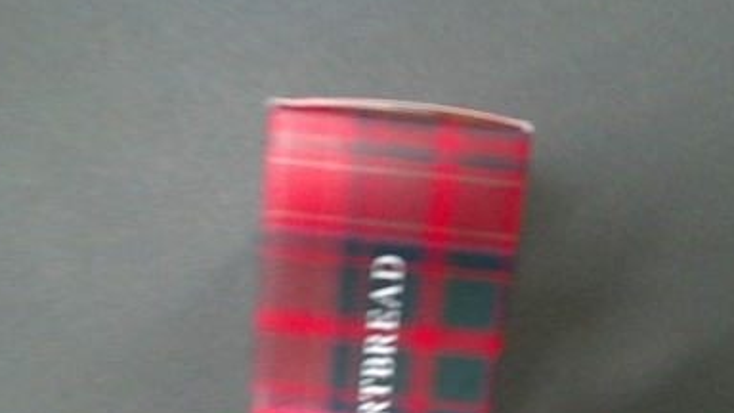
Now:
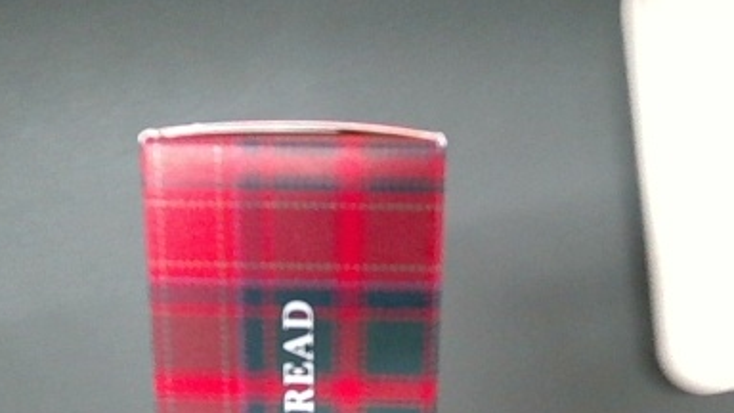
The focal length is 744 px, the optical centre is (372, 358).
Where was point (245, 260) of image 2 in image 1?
moved
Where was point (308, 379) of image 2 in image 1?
moved
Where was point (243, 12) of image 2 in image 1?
out of view
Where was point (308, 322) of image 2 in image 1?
moved
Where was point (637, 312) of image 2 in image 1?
out of view
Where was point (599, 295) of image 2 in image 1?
out of view
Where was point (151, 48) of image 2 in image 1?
out of view
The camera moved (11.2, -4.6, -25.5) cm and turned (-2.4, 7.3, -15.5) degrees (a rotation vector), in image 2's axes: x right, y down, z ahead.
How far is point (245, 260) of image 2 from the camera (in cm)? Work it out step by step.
Same point in image 1: it moved, so can't triangulate
Estimated depth ≈ 9.7 cm
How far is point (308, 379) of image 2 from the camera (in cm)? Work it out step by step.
Same point in image 1: it moved, so can't triangulate
Estimated depth ≈ 10.1 cm
